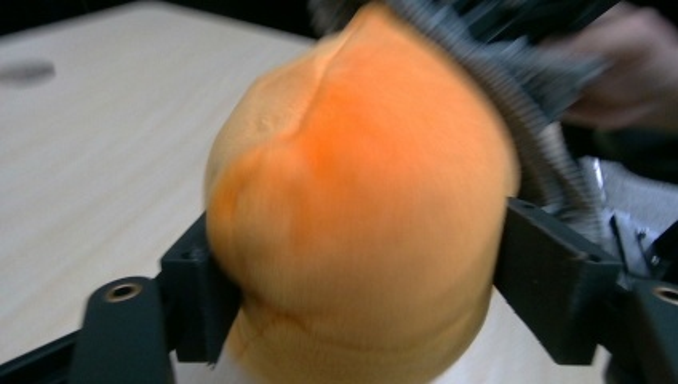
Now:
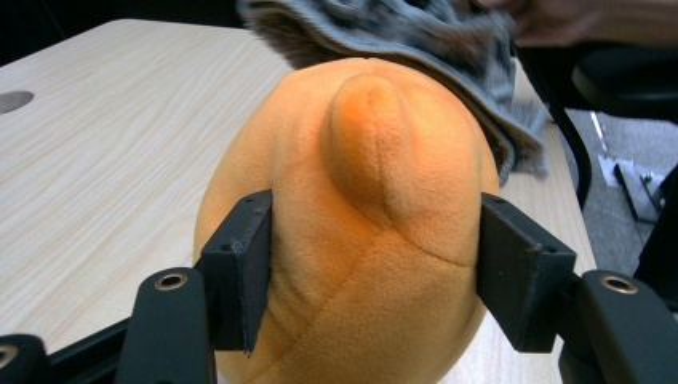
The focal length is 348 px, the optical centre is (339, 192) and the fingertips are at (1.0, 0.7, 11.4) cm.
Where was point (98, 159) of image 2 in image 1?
[113, 146]
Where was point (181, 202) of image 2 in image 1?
[193, 203]
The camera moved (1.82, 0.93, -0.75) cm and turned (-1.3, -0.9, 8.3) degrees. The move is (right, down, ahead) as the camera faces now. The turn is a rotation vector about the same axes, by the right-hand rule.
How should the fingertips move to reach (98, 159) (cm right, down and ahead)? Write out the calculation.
In image 1: (113, 146)
Lens distortion: small
With the camera's turn undone = (113, 146) rotated by (1.3, 0.9, -8.3) degrees = (115, 171)
Shift in x = 115 - 98 = 17 px
Pixels from centre = 115 - 339 = -224 px
Depth = (focal length × move right - pixels from centre × move ahead) / shift = (348 × 1.82 - (-224) × (-0.75)) / 17 = (633.36 - 168) / 17 = 465.36 / 17 = 27.4 cm
Right of the camera = (x - centre x) × depth / focal length = (98 - 339) × 27.4 / 348 = -19.0 cm
Down from the camera = (y - centre y) × depth / focal length = (159 - 192) × 27.4 / 348 = -2.6 cm
From the fingertips = (right, down, depth) - fingertips = (-19.0, -2.6, 27.4) - (1.0, 0.7, 11.4) = (-20.0, -3.3, 16.0) cm
Between the fingers? no
